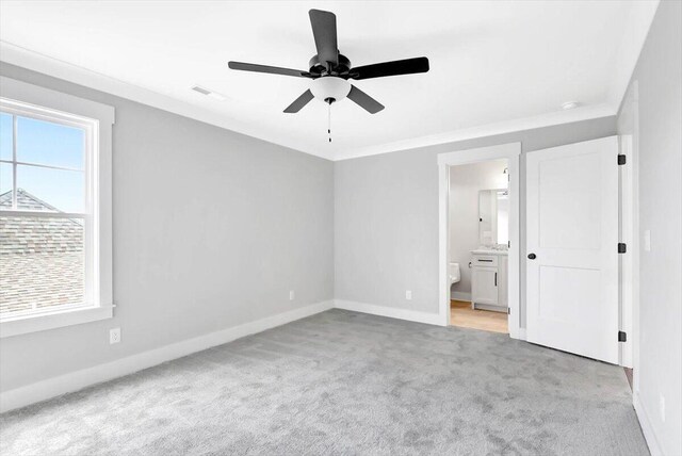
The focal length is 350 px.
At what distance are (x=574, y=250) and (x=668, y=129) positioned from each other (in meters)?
2.04

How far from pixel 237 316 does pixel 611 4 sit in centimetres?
404

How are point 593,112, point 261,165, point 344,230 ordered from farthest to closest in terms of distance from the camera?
point 344,230 > point 261,165 > point 593,112

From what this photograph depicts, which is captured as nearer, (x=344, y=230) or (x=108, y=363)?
(x=108, y=363)

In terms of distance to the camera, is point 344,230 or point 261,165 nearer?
point 261,165

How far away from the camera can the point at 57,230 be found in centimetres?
265

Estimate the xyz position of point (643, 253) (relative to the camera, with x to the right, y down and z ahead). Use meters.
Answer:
(1.88, 0.16, 2.16)

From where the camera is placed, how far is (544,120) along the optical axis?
12.2 feet

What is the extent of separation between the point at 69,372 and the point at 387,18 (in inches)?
131

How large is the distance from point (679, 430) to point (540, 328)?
2261mm

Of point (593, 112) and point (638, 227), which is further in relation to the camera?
point (593, 112)

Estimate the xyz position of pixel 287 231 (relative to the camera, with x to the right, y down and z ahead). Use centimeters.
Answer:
(-72, 5, 465)

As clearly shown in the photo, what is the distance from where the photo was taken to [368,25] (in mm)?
2102

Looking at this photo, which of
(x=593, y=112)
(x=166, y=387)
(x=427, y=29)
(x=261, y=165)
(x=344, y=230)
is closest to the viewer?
(x=427, y=29)

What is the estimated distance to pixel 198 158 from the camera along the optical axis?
3.56 meters

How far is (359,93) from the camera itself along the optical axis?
2.46 m

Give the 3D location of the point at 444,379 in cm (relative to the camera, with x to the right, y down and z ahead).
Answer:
(85, 124, 283)

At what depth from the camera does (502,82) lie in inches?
114

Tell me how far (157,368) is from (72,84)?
243 centimetres

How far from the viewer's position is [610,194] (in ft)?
10.4

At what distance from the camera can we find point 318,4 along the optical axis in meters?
1.92

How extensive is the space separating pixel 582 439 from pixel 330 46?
2679 mm

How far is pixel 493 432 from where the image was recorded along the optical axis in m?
2.10
